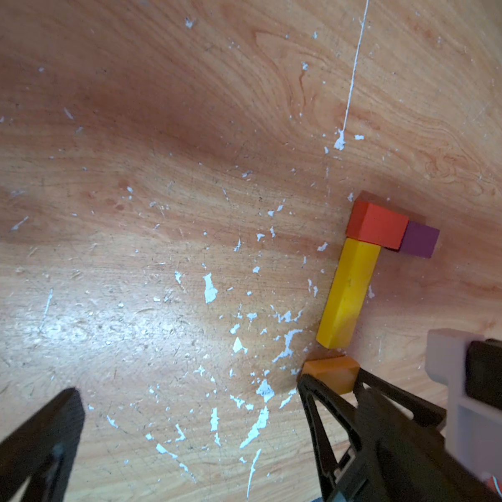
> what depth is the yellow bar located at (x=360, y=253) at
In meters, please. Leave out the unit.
0.232
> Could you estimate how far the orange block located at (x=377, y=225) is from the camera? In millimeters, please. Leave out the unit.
231
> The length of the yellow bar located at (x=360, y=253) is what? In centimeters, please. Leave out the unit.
8.9
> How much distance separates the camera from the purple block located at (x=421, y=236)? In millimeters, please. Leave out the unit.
265
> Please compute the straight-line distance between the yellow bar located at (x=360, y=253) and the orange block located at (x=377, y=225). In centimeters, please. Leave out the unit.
2.5
